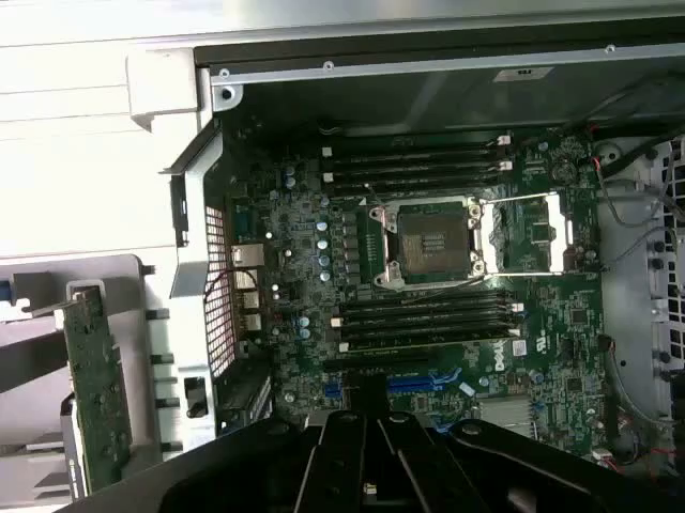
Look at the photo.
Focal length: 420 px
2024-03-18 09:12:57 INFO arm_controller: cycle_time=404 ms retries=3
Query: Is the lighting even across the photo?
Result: No, the left side is very bright and washed out, while the inside of the computer case is much darker.
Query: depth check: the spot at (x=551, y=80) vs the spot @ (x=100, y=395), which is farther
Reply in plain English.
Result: The spot @ (x=100, y=395) is further away.
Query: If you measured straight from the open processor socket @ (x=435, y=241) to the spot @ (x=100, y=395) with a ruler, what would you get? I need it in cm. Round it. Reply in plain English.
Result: About 29 cm, straight-line.
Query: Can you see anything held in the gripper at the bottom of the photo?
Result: No object can be clearly made out in the dark gripper, which reaches over the lower part of the circuit board.
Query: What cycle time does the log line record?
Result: The log line records a cycle time of 404 ms.
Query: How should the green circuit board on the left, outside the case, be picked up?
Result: Hold it gently by its edges and avoid touching the components or metal contacts.
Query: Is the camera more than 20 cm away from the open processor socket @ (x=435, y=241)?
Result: Yes.
